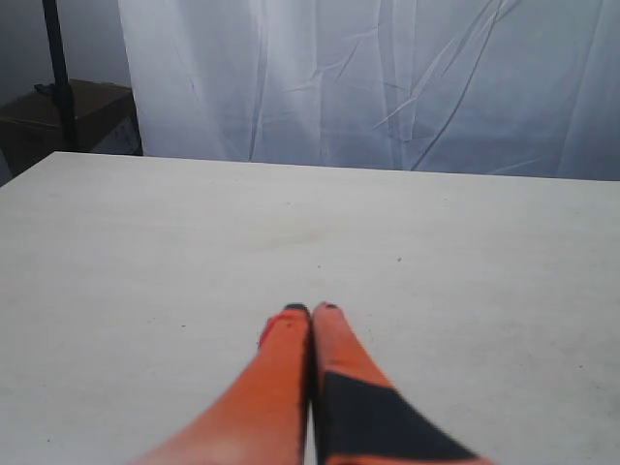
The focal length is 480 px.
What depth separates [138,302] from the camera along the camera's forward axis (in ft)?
1.39

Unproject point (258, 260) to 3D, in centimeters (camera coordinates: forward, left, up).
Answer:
(48.6, 5.1, -5.0)

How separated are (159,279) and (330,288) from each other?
6.41 inches

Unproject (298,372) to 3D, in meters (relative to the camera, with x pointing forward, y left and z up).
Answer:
(0.084, 0.002, -0.028)

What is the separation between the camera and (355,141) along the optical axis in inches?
32.36

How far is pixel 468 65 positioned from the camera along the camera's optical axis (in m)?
0.75

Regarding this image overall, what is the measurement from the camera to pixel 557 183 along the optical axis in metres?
0.68

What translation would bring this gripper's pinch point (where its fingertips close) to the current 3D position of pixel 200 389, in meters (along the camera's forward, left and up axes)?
(0.224, 0.079, -0.096)

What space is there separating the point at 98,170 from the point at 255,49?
0.30 meters

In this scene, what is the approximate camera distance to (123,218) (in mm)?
552

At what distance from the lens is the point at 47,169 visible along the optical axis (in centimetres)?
66.3

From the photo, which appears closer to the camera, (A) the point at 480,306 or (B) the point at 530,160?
(A) the point at 480,306

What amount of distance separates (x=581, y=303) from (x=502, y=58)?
0.44m

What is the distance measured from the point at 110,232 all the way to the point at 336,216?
25.5 cm

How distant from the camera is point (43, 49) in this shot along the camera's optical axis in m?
0.91

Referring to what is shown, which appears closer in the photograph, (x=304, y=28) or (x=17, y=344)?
(x=17, y=344)

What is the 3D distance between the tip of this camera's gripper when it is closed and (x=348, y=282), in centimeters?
34.3

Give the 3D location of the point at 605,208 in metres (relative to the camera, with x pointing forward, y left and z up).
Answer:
(0.614, -0.380, 0.003)

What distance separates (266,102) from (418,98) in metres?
0.25

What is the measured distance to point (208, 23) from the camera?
73.5cm

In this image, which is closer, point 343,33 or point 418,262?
point 418,262

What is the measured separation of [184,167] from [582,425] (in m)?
0.55

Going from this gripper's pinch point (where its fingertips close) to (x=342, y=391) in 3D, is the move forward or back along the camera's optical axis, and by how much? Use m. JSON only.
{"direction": "back", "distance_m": 0.041}

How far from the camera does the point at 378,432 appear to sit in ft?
0.22

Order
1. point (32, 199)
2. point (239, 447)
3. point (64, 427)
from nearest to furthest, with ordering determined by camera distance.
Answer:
point (239, 447), point (64, 427), point (32, 199)

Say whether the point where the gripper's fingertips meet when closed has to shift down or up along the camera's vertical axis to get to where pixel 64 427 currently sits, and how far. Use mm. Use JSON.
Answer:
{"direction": "down", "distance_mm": 110}

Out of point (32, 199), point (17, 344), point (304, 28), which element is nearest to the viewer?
point (17, 344)
